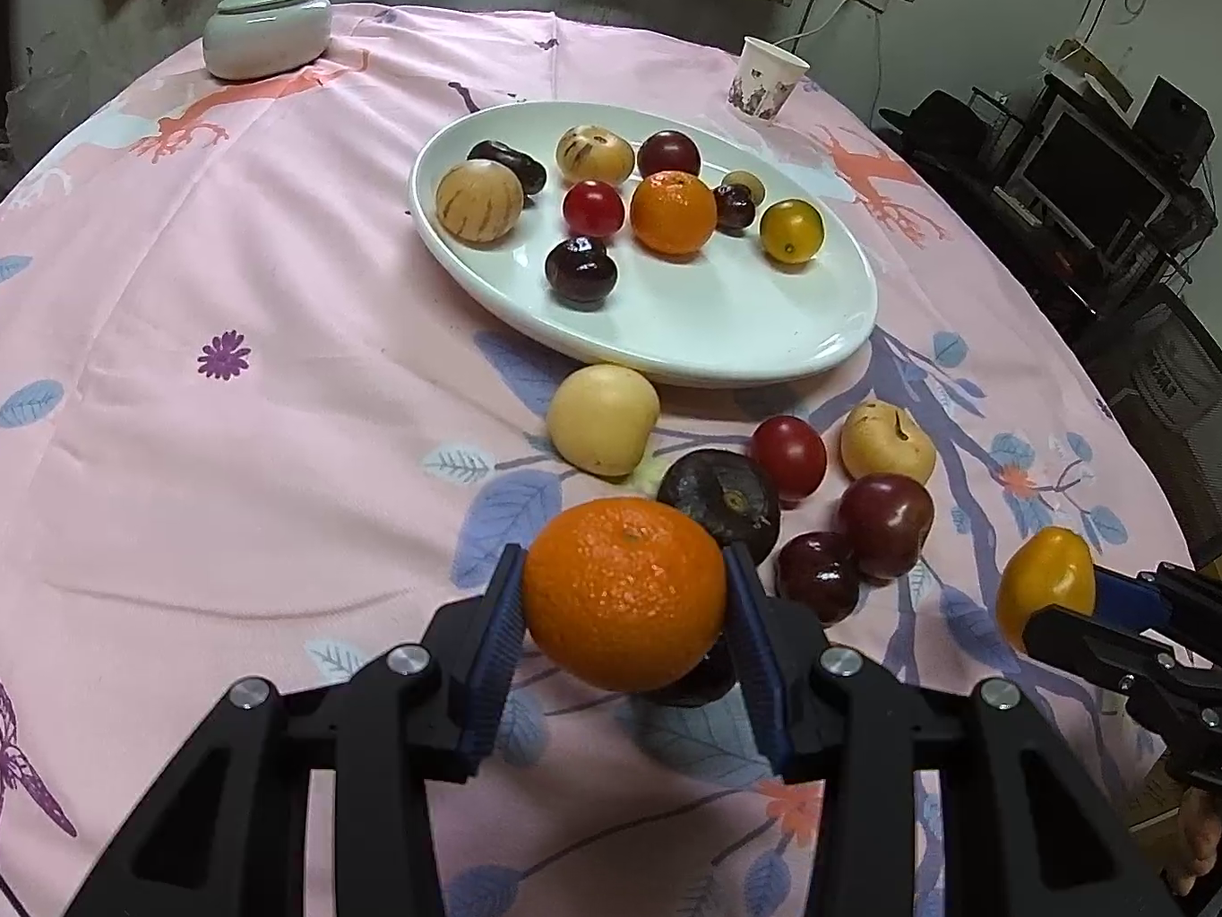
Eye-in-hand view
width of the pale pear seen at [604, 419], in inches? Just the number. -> 1.4
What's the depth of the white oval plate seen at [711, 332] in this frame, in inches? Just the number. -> 10.2
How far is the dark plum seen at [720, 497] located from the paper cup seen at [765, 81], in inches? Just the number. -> 18.6
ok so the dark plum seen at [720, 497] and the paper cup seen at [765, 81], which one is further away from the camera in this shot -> paper cup
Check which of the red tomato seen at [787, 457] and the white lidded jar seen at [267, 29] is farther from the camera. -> white lidded jar
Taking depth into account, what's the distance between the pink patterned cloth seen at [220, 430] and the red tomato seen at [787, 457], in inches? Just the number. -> 8.3
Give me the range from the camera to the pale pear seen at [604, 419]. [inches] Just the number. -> 7.1
